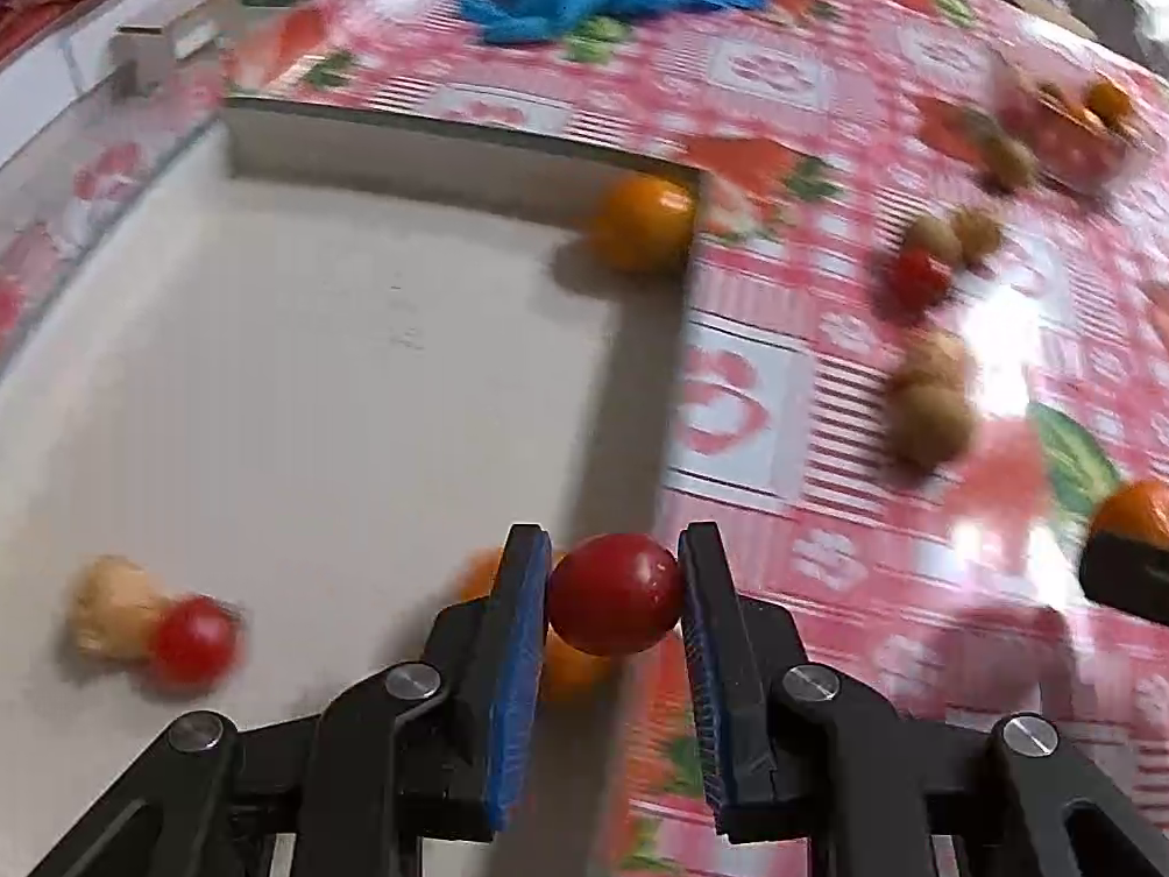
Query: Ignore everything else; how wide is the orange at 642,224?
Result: about 34 mm
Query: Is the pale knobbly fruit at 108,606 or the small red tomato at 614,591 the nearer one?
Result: the small red tomato
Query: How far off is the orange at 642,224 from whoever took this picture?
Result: about 242 mm
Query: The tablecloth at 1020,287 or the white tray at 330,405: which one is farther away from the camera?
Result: the tablecloth
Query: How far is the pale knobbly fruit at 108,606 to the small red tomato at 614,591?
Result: about 128 mm
